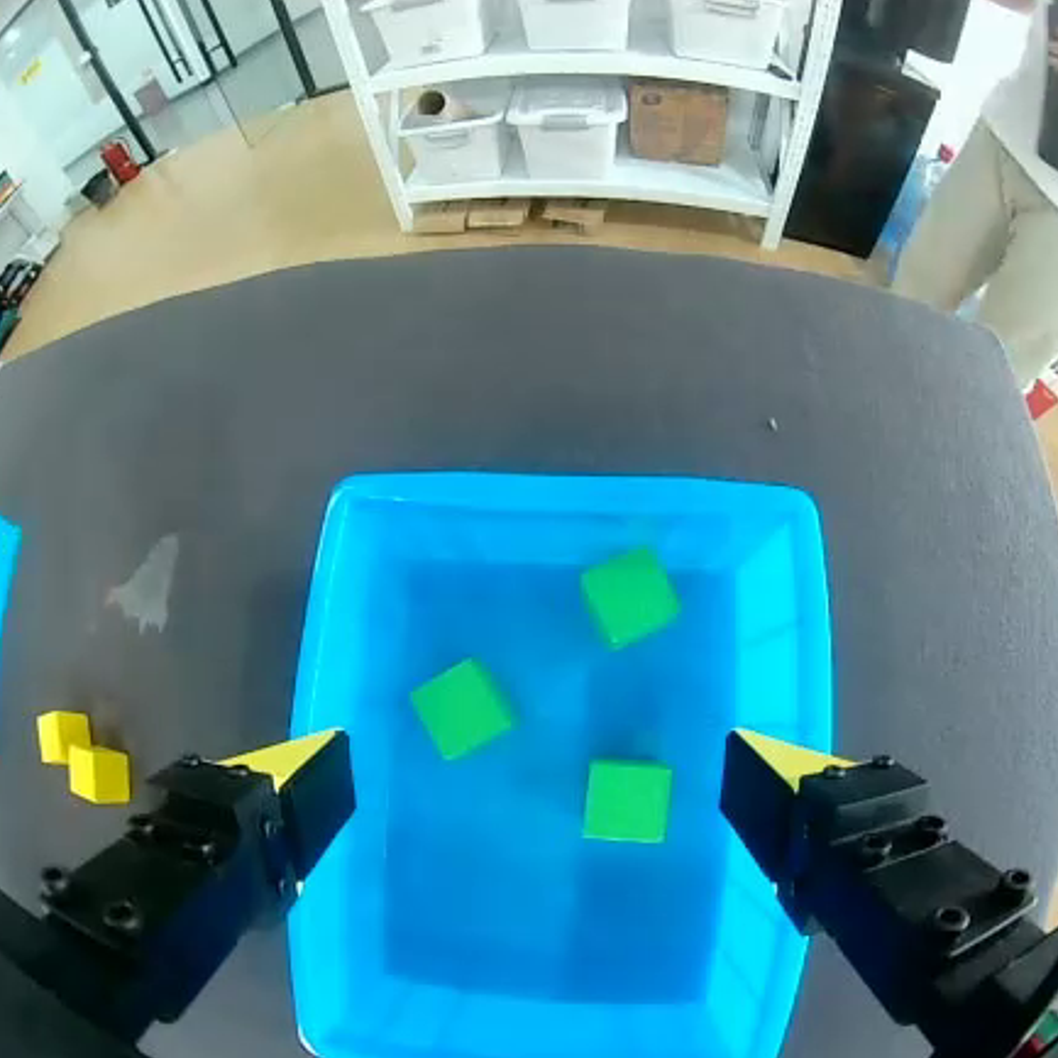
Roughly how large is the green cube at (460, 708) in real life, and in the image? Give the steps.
Actual size ≈ 3.1 cm
Edges: (441, 675), (483, 745)
Size in the image = √((483 − 441)² + (745 − 675)²) = 82 px
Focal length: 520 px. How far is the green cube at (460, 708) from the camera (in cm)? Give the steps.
Distance from the camera = focal length × actual size / size in the image = 520 × 3.1 / 82 = 19.7 cm
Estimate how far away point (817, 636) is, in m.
0.149
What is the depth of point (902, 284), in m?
1.051
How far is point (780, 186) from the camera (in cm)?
100.2
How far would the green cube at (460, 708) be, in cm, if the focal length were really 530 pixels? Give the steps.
Distance from the camera = focal length × actual size / size in the image = 530 × 3.1 / 82 = 20.0 cm
